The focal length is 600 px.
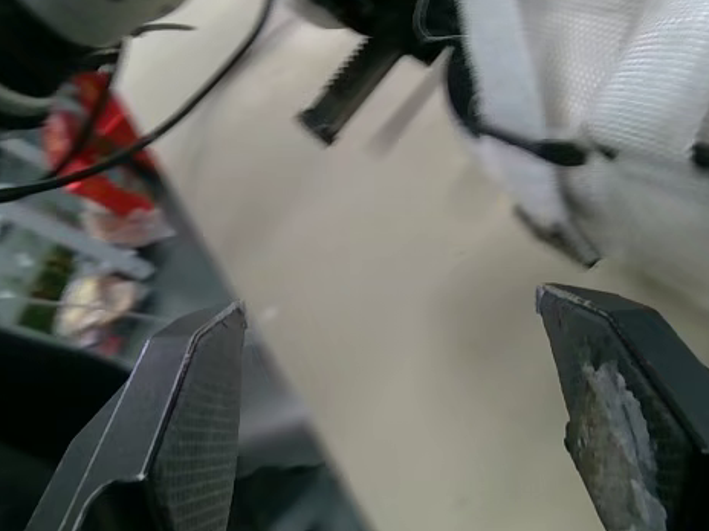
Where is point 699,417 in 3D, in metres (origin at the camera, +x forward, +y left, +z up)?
(0.063, -0.036, -0.016)

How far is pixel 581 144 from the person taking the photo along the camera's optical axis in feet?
0.361

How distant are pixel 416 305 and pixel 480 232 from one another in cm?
3.2

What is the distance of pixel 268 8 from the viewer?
34.0 cm

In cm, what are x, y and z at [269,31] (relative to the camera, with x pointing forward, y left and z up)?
(32.9, 4.7, 12.9)

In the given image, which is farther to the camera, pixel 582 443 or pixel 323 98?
pixel 323 98

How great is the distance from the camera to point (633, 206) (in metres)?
0.110

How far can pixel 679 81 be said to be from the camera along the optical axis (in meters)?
0.096

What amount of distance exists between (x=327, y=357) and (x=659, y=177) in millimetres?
140

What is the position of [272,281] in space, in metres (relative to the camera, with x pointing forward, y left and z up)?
(0.251, 0.034, -0.007)

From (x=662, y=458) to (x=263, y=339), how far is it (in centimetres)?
18.8

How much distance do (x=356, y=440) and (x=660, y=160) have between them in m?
0.133

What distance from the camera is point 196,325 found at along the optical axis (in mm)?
85

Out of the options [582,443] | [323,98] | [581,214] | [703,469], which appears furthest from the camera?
[323,98]

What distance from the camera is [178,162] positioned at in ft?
1.082

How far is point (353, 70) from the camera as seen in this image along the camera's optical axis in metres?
0.186

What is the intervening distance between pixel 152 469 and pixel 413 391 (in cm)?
13.5

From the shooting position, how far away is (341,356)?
213 millimetres

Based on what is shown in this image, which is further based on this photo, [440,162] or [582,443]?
[440,162]

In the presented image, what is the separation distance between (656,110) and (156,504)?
0.305 ft

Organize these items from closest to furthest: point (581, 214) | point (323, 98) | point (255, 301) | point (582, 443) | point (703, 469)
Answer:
1. point (703, 469)
2. point (582, 443)
3. point (581, 214)
4. point (323, 98)
5. point (255, 301)

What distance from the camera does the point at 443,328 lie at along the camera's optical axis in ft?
0.627

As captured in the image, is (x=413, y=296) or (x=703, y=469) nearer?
(x=703, y=469)
